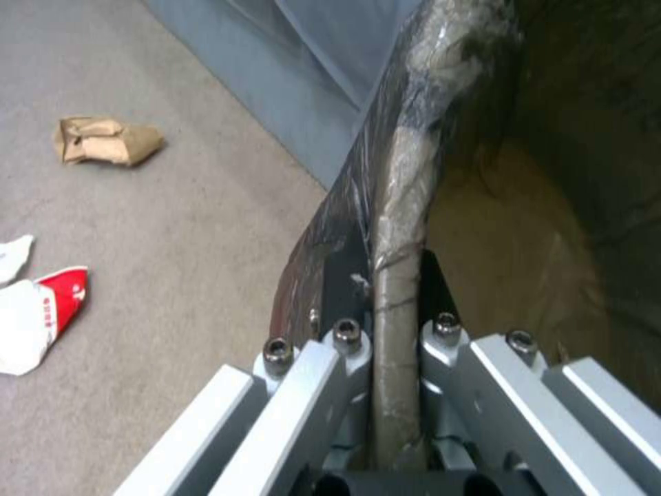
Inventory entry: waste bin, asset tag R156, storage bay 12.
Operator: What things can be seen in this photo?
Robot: A metal gripper, a bin with a plastic liner, a crumpled brown paper item, and red and white litter on a carpeted floor.
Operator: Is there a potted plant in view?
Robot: No, there isn't one.
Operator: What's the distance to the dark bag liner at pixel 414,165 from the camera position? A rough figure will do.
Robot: approx. 10 cm
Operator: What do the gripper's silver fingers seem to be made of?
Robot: They seem to be made of metal, perhaps aluminum.
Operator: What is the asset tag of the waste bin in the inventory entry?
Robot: R156
